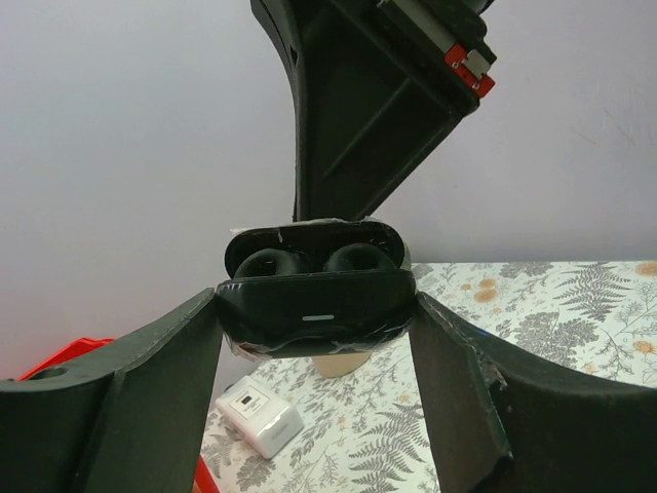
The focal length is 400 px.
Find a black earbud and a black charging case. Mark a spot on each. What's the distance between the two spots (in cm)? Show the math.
Black earbud: at (359, 256), depth ≈ 14.1 cm
Black charging case: at (313, 313), depth ≈ 12.6 cm
Offset across the image ≈ 2.4 cm
Depth offset = 14.1 − 12.6 = 1.5 cm
Total distance = √(offset across the image² + depth offset²) = √(2.4² + 1.5²) = 2.8 cm
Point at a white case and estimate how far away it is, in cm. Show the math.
Pixel: (265, 420)
Edge pixels: (239, 434), (277, 395)
Size in pixels = √((277 − 239)² + (434 − 395)²) = 54 px
True size ≈ 7.7 cm
Distance from the camera = focal length × true size ÷ size in pixels = 400 × 7.7 ÷ 54 = 57.0 cm
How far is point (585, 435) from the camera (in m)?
0.051
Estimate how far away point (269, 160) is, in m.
0.886
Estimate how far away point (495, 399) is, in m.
0.076
